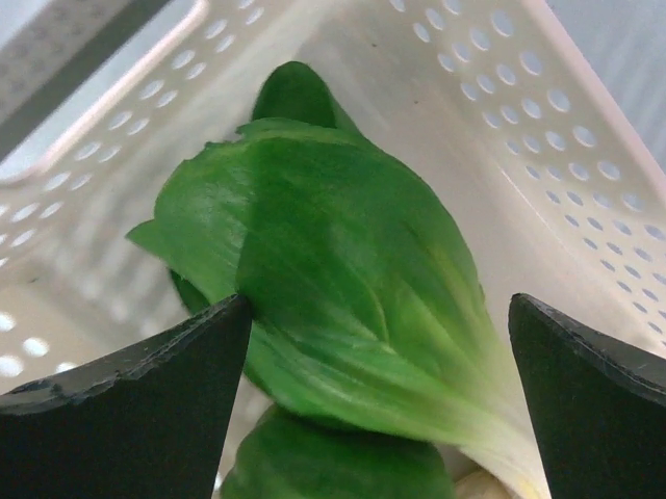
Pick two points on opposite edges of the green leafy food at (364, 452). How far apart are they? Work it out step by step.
Physical size: about 8.0 cm
Endpoints: (237, 452), (437, 452)
Size in pixels = 437 - 237 = 200 px
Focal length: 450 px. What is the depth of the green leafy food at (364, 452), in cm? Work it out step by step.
Depth = focal length * physical size / size in pixels = 450 * 8.0 / 200 = 18.0 cm
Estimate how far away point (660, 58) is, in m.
0.22
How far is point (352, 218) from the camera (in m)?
0.14
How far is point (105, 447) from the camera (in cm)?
7.0
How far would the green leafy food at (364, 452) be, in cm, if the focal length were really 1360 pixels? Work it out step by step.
Depth = focal length * physical size / size in pixels = 1360 * 8.0 / 200 = 54.4 cm
